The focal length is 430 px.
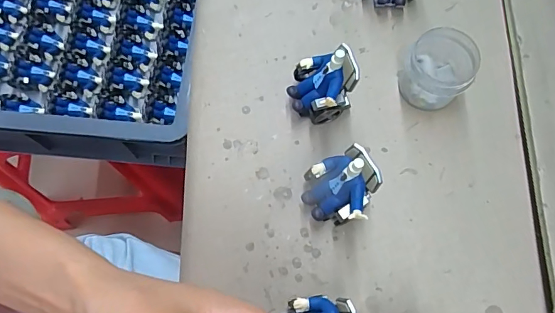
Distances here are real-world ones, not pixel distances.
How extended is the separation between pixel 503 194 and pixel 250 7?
0.272m

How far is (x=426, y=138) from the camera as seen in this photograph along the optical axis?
1.171ft

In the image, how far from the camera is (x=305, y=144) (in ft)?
1.161

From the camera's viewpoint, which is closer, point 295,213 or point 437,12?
point 295,213

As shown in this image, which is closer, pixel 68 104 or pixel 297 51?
pixel 297 51

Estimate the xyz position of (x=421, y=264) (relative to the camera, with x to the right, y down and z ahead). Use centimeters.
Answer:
(10.9, 8.1, 32.2)

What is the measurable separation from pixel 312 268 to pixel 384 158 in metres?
0.107

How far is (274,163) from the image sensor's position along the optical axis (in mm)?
347

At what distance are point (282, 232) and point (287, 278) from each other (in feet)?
0.114

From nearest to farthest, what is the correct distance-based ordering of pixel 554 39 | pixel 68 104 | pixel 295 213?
pixel 295 213, pixel 554 39, pixel 68 104

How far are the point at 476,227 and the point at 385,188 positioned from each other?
75 millimetres

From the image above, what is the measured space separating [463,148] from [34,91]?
57.1 centimetres

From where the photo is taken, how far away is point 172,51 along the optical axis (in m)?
0.611

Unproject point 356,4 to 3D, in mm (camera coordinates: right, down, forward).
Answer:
(75, -143, 404)

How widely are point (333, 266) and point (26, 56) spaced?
0.538 m

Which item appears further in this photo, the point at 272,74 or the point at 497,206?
the point at 272,74

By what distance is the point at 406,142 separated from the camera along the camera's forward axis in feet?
1.166

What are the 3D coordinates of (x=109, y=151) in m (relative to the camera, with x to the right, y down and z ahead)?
(-0.224, -0.007, 0.569)

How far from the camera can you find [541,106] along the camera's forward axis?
0.348 metres

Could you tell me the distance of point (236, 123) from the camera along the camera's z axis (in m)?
0.357

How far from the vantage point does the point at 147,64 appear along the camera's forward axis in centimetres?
63.0

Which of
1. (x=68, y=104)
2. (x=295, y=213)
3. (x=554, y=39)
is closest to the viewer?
(x=295, y=213)

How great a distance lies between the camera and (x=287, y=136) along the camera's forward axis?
1.168 feet
